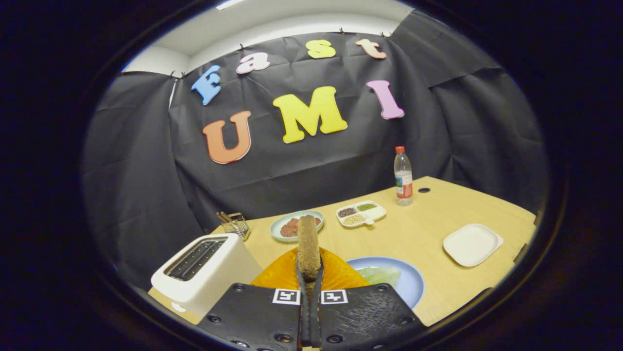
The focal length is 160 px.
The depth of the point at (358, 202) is 64.9 cm.
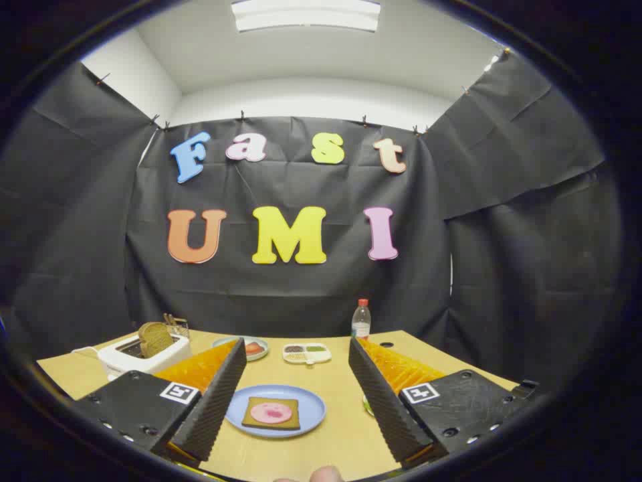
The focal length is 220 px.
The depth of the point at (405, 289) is 101.4 cm.
